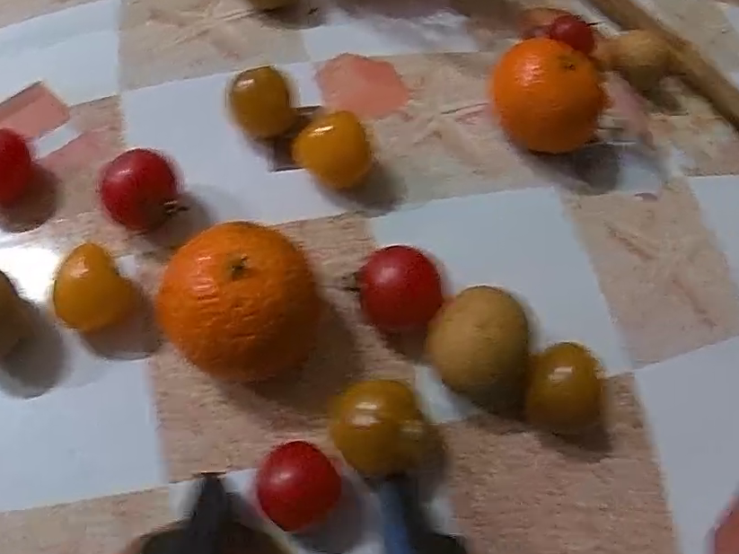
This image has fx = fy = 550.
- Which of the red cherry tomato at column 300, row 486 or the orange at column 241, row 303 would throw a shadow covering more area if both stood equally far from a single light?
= the orange
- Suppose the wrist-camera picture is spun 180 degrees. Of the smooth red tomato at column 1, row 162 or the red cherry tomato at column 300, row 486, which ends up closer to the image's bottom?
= the smooth red tomato
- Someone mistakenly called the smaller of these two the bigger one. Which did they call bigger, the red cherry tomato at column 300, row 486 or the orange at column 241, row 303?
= the red cherry tomato
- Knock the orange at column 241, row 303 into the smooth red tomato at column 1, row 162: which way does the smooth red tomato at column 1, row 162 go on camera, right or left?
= left
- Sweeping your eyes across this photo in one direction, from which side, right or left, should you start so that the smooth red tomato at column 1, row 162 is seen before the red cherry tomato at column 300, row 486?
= left
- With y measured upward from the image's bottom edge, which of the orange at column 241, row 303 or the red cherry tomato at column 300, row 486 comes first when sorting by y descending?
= the orange
